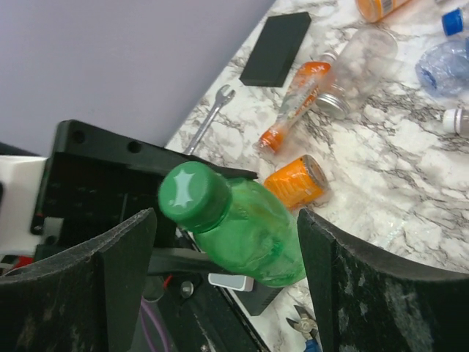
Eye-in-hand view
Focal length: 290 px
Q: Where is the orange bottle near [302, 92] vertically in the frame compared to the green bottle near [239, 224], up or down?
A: up
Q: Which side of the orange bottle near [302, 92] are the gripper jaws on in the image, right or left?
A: left
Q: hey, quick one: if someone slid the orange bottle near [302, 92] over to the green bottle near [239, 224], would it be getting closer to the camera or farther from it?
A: closer
